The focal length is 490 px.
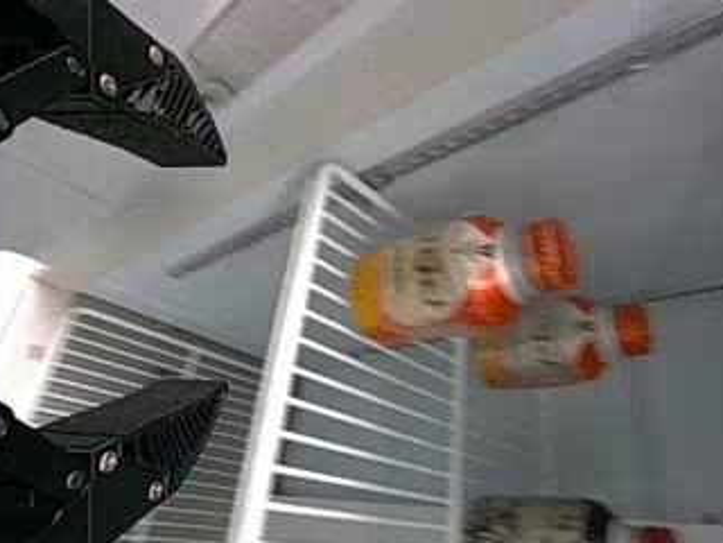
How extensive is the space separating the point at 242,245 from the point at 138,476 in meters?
0.353

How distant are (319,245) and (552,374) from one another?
0.638 ft

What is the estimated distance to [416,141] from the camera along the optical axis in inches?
12.32

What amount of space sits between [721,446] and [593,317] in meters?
0.184

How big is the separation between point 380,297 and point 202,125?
0.156m

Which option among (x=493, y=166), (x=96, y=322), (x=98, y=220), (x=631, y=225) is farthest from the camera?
(x=96, y=322)

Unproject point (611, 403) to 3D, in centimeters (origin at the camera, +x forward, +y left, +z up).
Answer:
(46.2, -24.4, -12.9)

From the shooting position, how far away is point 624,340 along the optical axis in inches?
12.91

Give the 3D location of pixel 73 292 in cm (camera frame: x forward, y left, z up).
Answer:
(62.9, 35.6, -2.6)

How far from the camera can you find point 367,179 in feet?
1.152

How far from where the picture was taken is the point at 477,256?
9.79 inches

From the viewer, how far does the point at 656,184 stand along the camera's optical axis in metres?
0.314

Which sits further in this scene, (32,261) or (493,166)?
(32,261)

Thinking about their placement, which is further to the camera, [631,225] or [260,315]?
[260,315]

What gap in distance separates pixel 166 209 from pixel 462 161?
0.852 ft

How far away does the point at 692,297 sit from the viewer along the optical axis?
0.432 m

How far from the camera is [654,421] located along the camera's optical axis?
1.409 ft

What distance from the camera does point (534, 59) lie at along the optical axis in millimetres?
248

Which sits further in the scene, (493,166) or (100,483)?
(493,166)

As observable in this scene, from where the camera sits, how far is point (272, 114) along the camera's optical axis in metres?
0.311

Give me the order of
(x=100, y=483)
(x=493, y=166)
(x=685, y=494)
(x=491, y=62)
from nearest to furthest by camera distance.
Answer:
1. (x=100, y=483)
2. (x=491, y=62)
3. (x=493, y=166)
4. (x=685, y=494)

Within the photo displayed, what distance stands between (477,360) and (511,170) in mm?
153

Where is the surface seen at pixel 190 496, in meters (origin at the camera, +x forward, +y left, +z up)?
(0.677, 0.229, -0.304)
